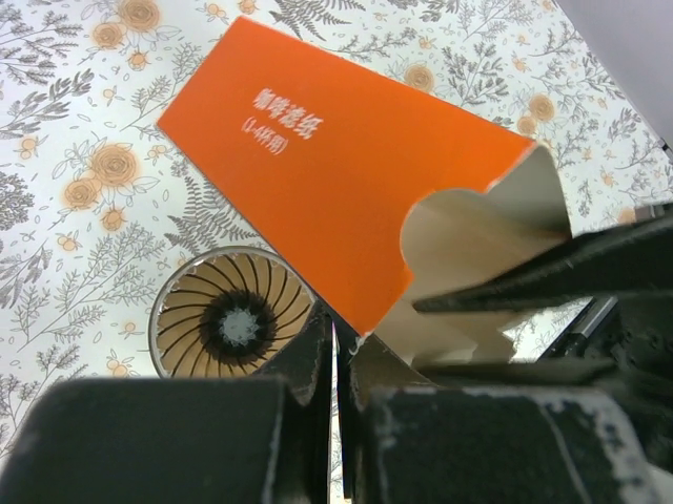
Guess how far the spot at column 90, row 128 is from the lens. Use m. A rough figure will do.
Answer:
0.41m.
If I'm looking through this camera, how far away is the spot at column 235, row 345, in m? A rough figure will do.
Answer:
0.33m.
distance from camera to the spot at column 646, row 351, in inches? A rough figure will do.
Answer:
6in.
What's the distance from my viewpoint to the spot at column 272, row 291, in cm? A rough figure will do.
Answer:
32cm.
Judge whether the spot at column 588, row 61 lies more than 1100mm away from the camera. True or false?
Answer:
False.
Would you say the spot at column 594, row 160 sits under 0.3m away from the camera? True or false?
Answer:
False.
